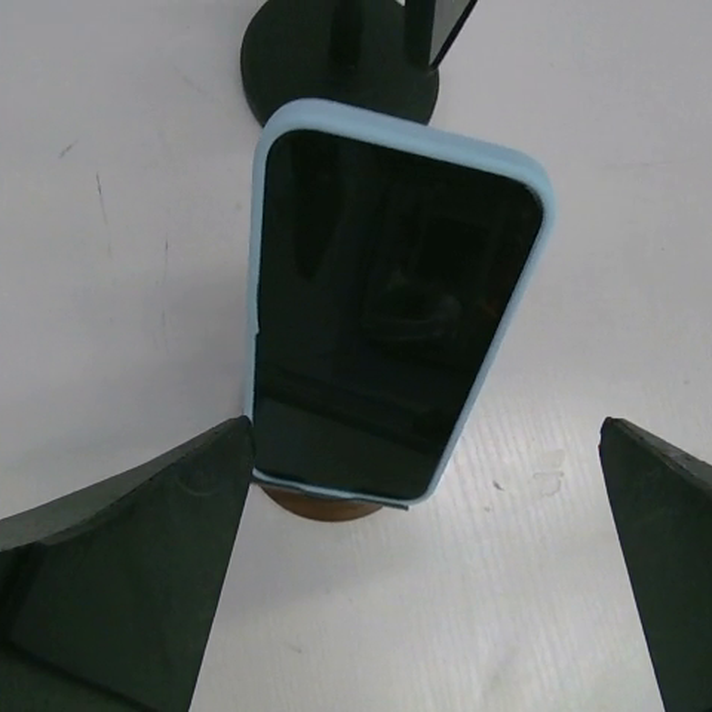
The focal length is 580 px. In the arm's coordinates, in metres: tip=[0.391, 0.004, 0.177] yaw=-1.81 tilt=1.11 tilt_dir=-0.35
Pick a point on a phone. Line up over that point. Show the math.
Phone: at (396, 230)
Going straight down, the gripper lands at: (392, 448)
Error right in the image ≈ -0.010 m
Error up in the image ≈ 0.050 m
Image right, in the arm's axes = (cos(yaw), sin(yaw)) = (cos(-1.81), sin(-1.81)) = (-0.237, -0.972)
Image up, in the arm's axes = (-sin(yaw), cos(yaw)) = (0.972, -0.237)
Move = error right · image right + error up · image up = -0.010 · (-0.237, -0.972) + 0.050 · (0.972, -0.237) = (0.051, -0.002) m
Goal = tip + move = (0.391, 0.004) + (0.051, -0.002) = (0.442, 0.002) m
Length of the move = √(0.051² + (-0.002)²) = 0.051 m
Lined up before the move (within 0.02 m)? 0.051 ≥ 0.02, so no
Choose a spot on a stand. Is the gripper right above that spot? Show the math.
Stand: at (334, 51)
Going straight down, the gripper lands at: (392, 448)
Error right in the image ≈ -0.025 m
Error up in the image ≈ 0.217 m
Image right, in the arm's axes = (cos(yaw), sin(yaw)) = (cos(-1.81), sin(-1.81)) = (-0.237, -0.972)
Image up, in the arm's axes = (-sin(yaw), cos(yaw)) = (0.972, -0.237)
Move = error right · image right + error up · image up = -0.025 · (-0.237, -0.972) + 0.217 · (0.972, -0.237) = (0.217, -0.027) m
Goal = tip + move = (0.391, 0.004) + (0.217, -0.027) = (0.608, -0.023) m
Length of the move = √(0.217² + (-0.027)²) = 0.219 m
Lined up (within 0.02 m)? 0.219 ≥ 0.02, so no
